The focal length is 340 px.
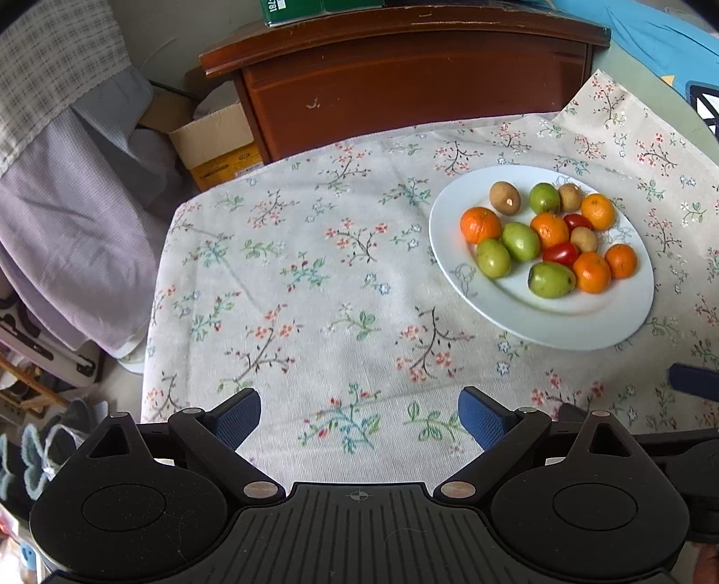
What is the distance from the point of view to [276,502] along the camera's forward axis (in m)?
0.055

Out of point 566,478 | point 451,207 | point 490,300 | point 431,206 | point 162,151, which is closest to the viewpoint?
point 566,478

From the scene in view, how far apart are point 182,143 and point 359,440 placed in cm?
47.3

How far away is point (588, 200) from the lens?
24.0 centimetres

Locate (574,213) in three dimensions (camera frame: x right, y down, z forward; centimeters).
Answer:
(19.7, -7.5, 25.8)

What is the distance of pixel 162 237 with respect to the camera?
458 millimetres

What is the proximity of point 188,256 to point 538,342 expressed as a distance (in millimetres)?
316

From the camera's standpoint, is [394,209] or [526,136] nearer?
[394,209]

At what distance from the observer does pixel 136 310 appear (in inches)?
18.96

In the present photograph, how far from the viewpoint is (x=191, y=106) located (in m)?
0.567

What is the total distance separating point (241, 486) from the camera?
5.9 cm

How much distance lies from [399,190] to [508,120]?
0.203 metres

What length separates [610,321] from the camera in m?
0.193

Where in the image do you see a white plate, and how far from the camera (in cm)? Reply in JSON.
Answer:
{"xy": [585, 328], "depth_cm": 19.3}

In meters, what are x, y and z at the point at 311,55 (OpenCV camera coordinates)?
(-0.048, -0.238, 0.274)

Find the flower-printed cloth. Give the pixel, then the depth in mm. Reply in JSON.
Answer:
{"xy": [315, 279], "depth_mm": 268}

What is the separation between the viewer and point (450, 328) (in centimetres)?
22.4

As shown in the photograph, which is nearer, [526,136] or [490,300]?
[490,300]

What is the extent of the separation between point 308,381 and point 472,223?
0.537 ft
